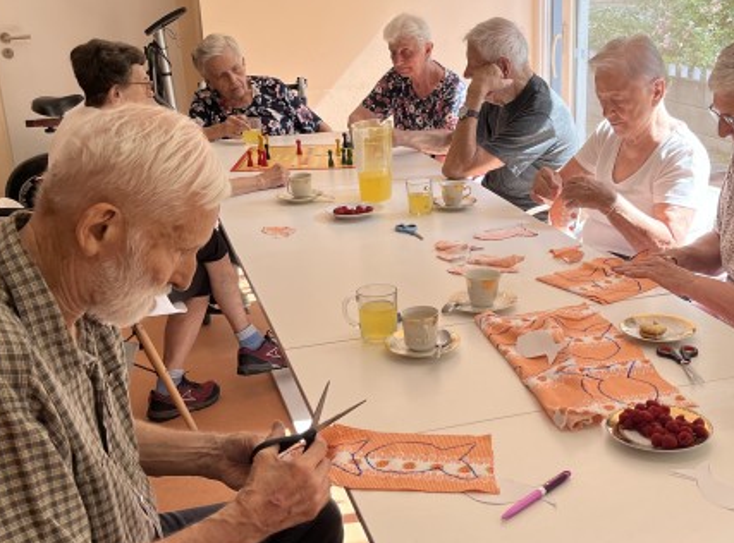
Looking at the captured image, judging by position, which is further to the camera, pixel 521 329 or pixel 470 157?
pixel 470 157

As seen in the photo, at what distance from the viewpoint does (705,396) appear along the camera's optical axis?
1.49 metres

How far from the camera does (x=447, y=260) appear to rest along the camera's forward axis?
2311 mm

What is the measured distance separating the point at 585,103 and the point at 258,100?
2236 millimetres

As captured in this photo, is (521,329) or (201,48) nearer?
(521,329)

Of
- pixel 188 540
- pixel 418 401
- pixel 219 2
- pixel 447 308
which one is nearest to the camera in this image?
pixel 188 540

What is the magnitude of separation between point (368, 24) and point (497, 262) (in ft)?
12.0

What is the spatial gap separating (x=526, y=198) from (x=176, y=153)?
8.07 feet

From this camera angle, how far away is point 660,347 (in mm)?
1683

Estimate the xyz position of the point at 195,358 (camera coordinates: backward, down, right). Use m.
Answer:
(-3.84, 0.35, -0.69)

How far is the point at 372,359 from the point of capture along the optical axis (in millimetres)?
1716

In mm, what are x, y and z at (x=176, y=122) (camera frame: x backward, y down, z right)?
(-1265, -197, -251)

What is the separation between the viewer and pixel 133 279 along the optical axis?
1.24 m

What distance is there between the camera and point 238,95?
13.9 ft

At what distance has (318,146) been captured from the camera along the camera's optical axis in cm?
381

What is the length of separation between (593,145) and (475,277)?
1290 millimetres

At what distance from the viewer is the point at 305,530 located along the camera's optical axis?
1.64m

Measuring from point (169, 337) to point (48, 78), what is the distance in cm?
303

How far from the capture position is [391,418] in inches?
58.2

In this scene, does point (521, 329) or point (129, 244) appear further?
point (521, 329)

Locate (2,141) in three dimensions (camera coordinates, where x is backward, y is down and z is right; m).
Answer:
(-5.92, -0.79, -2.21)

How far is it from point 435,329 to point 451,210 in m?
1.18

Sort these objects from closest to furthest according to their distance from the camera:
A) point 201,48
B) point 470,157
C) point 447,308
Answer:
1. point 447,308
2. point 470,157
3. point 201,48
